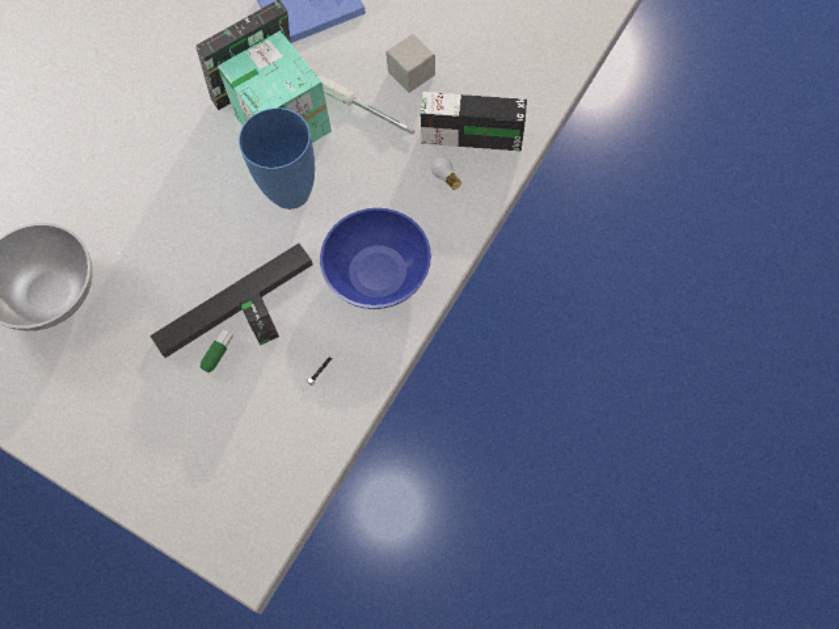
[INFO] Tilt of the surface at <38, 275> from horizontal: 4°
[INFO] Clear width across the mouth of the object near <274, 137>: 0.071 meters
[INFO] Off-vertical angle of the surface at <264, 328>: 0°
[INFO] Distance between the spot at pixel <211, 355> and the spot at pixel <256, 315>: 0.076 meters
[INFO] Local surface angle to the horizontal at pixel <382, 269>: 0°
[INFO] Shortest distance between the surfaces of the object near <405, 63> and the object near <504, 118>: 0.046 meters
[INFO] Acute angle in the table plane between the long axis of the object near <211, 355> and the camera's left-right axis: 63°
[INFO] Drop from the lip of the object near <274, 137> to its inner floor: 0.106 meters
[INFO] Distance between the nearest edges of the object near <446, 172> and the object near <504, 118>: 0.025 meters
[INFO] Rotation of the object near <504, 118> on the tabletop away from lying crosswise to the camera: 6°
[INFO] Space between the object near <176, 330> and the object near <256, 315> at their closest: 0.020 meters
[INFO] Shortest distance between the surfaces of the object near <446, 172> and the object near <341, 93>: 0.046 meters
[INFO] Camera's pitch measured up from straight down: 23°
